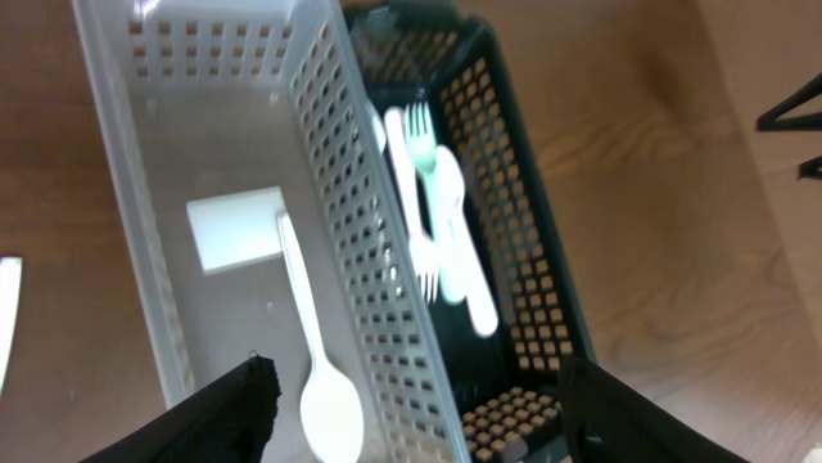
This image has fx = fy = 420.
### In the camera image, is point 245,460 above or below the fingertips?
Below

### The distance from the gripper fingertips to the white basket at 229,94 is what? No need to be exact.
Around 265 millimeters

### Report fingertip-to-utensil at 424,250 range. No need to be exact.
Around 230 millimeters

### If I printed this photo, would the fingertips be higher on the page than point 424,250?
No

